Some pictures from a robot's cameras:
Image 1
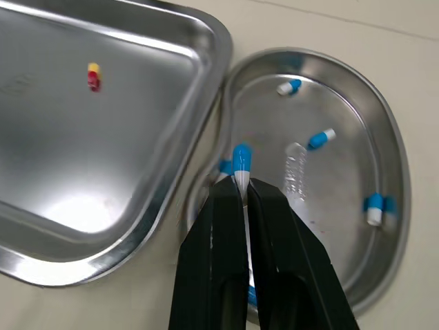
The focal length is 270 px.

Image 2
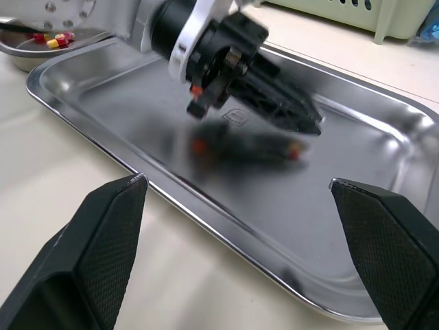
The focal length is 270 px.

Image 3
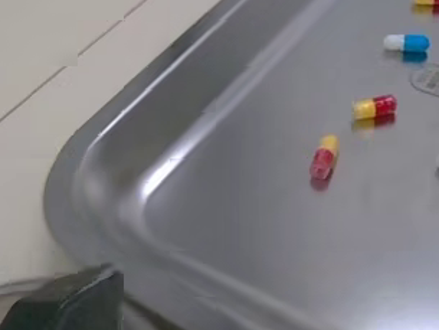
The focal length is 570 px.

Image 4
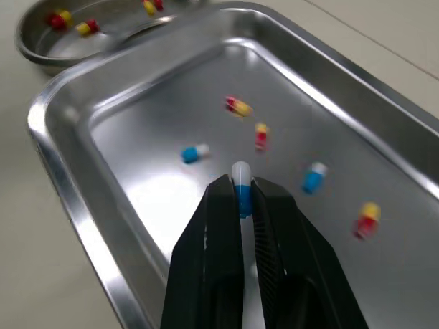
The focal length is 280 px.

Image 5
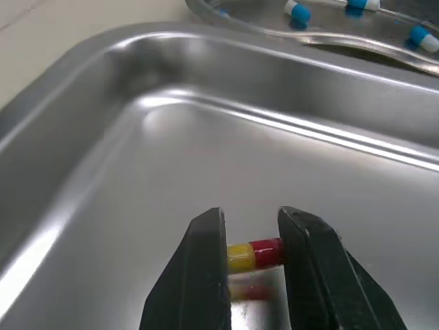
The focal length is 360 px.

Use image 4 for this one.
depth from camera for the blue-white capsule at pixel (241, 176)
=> 10.2 cm.
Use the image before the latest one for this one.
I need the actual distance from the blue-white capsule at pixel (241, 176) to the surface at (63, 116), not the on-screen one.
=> 16.3 cm.
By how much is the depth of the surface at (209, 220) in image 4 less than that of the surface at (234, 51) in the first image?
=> 15.3 cm.
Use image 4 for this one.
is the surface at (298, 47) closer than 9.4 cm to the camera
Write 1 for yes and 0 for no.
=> 0
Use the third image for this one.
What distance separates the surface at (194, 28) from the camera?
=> 25.9 cm.
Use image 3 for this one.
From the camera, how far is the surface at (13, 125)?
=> 27.0 cm.
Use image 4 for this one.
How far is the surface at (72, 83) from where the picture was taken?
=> 20.6 cm.
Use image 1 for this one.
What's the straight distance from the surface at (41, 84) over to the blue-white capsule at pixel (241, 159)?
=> 18.7 cm.
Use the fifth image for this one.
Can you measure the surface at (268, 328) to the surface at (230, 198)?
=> 4.8 cm.
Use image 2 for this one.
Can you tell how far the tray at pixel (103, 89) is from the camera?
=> 24.6 cm.
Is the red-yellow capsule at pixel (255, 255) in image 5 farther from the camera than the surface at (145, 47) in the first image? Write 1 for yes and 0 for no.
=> 0
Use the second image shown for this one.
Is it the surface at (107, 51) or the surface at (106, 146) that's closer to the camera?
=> The surface at (106, 146).
